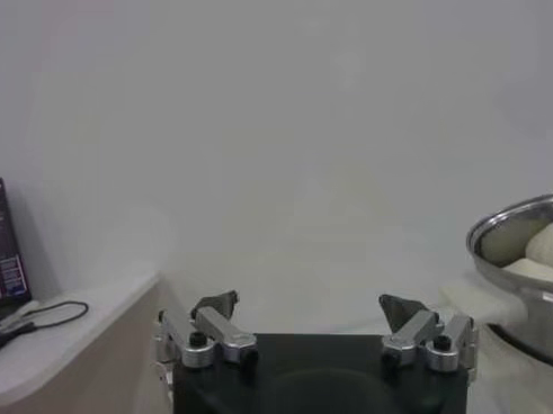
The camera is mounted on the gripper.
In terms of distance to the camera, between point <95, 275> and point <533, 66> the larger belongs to point <95, 275>.
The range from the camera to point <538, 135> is 0.609 metres.
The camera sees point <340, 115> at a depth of 0.657 metres.
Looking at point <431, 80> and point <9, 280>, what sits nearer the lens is point <431, 80>.
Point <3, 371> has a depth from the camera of 0.460 metres.
